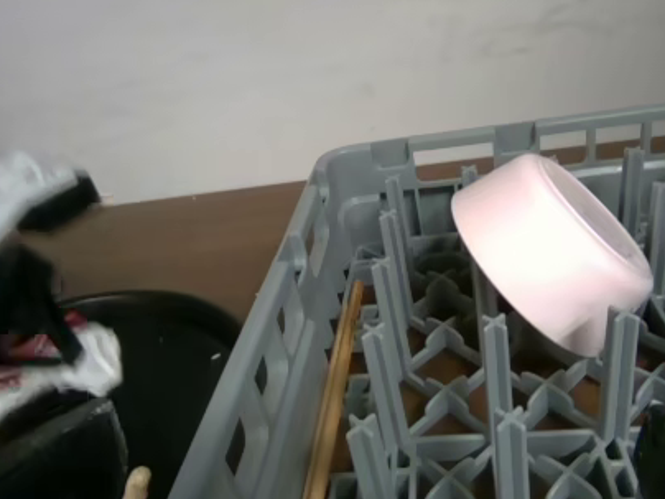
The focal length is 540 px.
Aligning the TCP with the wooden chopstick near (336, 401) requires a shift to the left.
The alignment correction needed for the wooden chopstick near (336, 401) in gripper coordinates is 2.1 centimetres left and 13.5 centimetres down.
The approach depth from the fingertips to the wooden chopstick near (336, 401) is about 15.8 centimetres.
